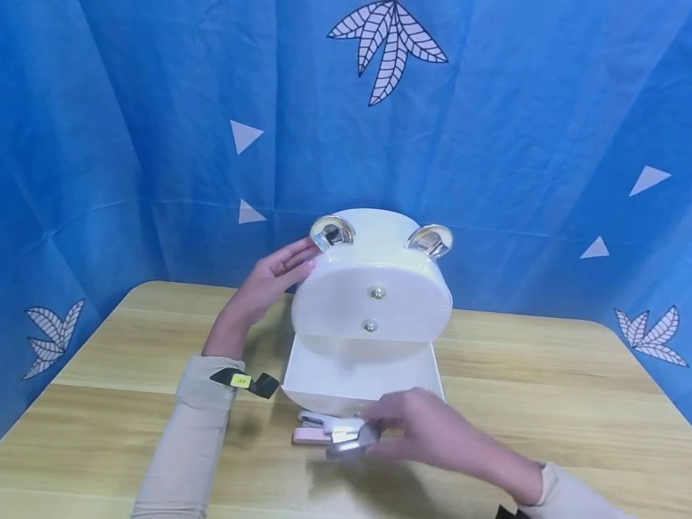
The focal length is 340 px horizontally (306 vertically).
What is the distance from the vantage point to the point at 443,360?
0.673 metres

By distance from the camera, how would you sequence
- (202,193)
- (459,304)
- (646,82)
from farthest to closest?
(459,304) > (202,193) > (646,82)

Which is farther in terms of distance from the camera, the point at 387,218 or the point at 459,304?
the point at 459,304

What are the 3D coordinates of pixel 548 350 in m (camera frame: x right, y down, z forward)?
(0.383, 0.190, 0.650)

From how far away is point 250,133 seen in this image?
1.658ft

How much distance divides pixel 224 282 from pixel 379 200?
0.383 m

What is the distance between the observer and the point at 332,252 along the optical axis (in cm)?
48.0

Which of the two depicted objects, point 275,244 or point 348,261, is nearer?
point 348,261

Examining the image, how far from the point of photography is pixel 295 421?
1.597 feet

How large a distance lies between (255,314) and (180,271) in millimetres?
350

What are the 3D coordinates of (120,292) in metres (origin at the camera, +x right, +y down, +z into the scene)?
(-0.437, 0.070, 0.651)

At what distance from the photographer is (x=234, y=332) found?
0.419 m

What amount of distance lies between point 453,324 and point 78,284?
719 millimetres

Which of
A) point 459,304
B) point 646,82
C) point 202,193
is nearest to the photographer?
point 646,82

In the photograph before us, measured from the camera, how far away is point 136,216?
1.990 ft

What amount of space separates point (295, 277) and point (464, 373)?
15.61 inches

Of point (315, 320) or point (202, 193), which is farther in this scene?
point (202, 193)

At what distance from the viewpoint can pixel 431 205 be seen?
22.61 inches

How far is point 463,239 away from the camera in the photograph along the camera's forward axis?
0.623m

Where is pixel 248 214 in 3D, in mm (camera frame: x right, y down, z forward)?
(-173, -88, 599)

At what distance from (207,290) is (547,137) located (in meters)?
0.675

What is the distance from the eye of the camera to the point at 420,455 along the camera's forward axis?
340 millimetres

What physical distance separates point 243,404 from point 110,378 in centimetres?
20.9
